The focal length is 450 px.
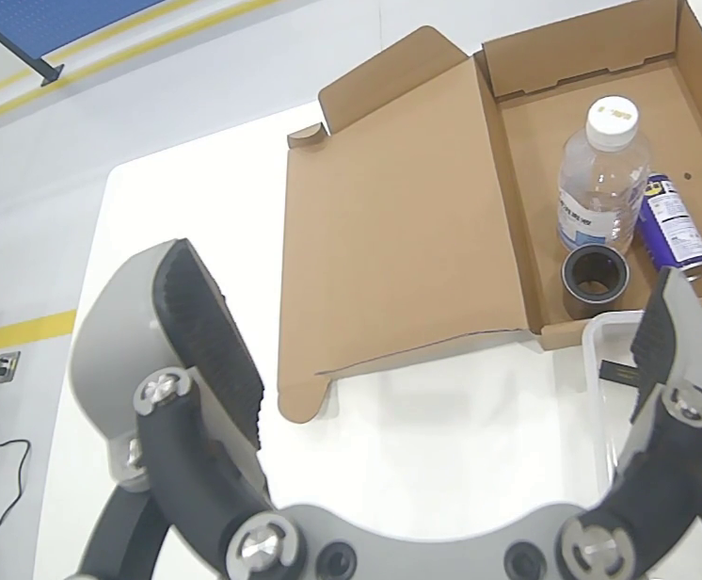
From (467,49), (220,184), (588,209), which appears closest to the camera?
(588,209)

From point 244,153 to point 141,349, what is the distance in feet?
1.92

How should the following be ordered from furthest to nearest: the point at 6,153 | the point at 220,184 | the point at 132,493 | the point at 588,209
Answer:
the point at 6,153
the point at 220,184
the point at 588,209
the point at 132,493

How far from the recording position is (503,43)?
0.43m

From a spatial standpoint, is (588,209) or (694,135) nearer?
(588,209)

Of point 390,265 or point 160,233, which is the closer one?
point 390,265

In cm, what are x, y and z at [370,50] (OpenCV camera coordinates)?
(7.2, -100.4, 181.6)

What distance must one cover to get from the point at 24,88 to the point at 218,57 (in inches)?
62.44

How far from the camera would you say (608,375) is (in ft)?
1.12

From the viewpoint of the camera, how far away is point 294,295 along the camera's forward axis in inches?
20.25

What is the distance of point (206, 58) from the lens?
89.57 inches

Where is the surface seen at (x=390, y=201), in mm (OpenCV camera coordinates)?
(41, -91, 468)

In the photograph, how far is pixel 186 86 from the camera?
2.25 m

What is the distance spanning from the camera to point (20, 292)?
2.15 metres

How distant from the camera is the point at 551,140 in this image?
446mm

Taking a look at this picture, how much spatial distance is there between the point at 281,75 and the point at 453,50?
68.49 inches

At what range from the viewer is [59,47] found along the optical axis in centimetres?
277.4

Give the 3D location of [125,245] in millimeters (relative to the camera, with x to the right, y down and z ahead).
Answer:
(-312, -64, 678)

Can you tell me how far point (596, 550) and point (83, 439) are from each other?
648 millimetres

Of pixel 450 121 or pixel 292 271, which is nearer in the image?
pixel 450 121

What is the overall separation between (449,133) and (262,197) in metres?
0.27

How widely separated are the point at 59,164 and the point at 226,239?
2327 mm

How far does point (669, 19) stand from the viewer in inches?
15.03
